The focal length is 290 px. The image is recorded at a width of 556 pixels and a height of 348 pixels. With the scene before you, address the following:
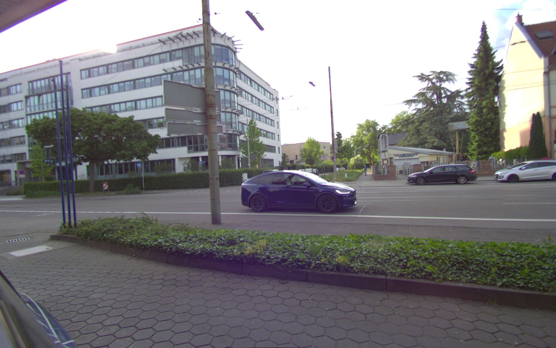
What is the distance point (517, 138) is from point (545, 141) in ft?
23.0

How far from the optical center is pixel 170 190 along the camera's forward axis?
33664mm

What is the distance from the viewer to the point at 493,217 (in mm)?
8957

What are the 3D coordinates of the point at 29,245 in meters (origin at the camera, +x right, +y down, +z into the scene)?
(-6.38, 1.83, 7.54)

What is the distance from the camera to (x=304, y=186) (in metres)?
11.5

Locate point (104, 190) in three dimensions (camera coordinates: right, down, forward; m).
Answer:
(-18.76, 1.83, 31.94)

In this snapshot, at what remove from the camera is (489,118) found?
3803 cm

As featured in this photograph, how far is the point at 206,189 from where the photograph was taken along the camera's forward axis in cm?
3192

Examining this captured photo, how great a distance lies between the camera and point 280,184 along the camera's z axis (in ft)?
41.7

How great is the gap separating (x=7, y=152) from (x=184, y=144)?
38.8 metres

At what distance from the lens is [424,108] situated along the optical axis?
7340cm

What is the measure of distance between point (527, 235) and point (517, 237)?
0.91 ft

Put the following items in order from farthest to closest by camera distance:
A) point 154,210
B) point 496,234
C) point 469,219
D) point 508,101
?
point 508,101 → point 154,210 → point 469,219 → point 496,234

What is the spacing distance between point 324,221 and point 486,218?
4.79 metres

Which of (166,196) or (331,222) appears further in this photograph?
(166,196)

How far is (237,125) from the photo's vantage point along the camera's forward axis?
4434 centimetres

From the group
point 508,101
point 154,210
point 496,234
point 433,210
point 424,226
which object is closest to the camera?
point 496,234

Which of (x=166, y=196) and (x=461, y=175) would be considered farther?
(x=166, y=196)

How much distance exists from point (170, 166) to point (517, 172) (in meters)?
38.3

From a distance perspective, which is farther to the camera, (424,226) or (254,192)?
(254,192)

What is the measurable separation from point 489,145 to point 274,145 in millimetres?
42658

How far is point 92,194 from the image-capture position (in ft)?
107

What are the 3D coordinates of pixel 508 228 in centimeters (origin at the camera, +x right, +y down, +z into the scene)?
(561, 129, 690)
